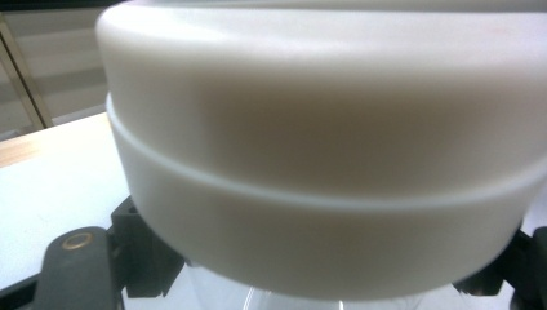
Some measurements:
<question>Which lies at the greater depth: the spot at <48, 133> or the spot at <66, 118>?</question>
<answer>spot at <66, 118></answer>
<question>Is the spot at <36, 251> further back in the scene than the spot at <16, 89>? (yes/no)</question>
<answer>no</answer>
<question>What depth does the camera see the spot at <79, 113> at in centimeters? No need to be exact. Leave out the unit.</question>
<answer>130</answer>
